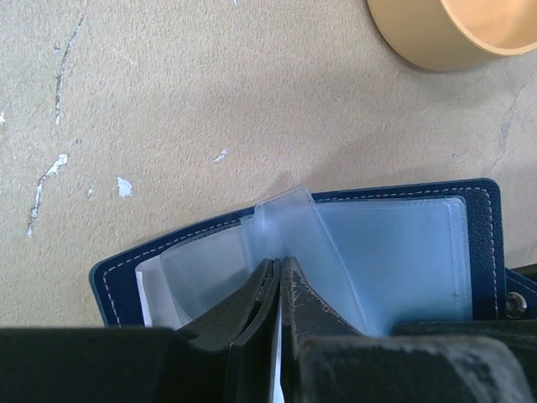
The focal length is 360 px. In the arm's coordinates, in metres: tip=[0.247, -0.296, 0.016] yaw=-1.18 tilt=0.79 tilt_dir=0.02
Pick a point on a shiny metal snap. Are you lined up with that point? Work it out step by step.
Shiny metal snap: at (517, 306)
Spot straight below the gripper: (274, 261)
Error right in the picture ~ 0.068 m
Error up in the picture ~ -0.006 m
Picture right, in the arm's axes = (cos(yaw), sin(yaw)) = (cos(-1.18), sin(-1.18)) = (0.381, -0.925)
Picture up, in the arm's axes = (-sin(yaw), cos(yaw)) = (0.925, 0.381)
Move = error right * picture right + error up * picture up = 0.068 * (0.381, -0.925) + (-0.006) * (0.925, 0.381) = (0.020, -0.065) m
New position = tip + move = (0.247, -0.296) + (0.020, -0.065) = (0.267, -0.361) m
Length of the move = sqrt(0.020**2 + (-0.065)**2) = 0.068 m
Lined up (within 0.02 m)? 0.068 >= 0.02, so no
